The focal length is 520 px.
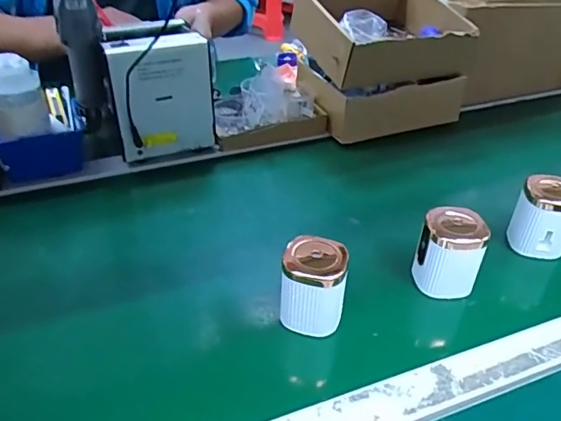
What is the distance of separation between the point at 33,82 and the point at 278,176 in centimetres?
32.4

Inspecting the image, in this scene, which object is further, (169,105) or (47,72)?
(47,72)

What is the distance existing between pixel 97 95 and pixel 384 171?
0.414m

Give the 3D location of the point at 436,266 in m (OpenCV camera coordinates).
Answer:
(0.147, 0.053, 0.490)

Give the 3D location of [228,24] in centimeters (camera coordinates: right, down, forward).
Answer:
(-11.5, -40.9, 114.3)

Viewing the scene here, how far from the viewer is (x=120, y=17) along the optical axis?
811 millimetres

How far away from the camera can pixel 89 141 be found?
747 millimetres

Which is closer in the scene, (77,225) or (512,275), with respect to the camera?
(512,275)

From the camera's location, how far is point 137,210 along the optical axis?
2.259 feet

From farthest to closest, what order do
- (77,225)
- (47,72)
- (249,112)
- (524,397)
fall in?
(47,72), (249,112), (77,225), (524,397)

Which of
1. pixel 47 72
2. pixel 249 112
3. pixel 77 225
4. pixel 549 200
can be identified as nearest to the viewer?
pixel 549 200

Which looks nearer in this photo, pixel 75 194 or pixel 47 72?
pixel 75 194

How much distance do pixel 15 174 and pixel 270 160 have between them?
33.5 centimetres

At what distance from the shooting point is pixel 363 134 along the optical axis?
747mm

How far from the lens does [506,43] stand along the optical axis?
2.658ft

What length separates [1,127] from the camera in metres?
0.624

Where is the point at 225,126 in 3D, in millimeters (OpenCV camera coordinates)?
(-81, -123, 756)

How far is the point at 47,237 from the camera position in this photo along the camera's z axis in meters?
0.698

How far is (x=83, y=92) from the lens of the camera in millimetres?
708

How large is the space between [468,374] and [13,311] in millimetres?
541

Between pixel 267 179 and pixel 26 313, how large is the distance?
36.4 cm

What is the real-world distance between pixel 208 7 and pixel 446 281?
31.83 inches

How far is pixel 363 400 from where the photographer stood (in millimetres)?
406
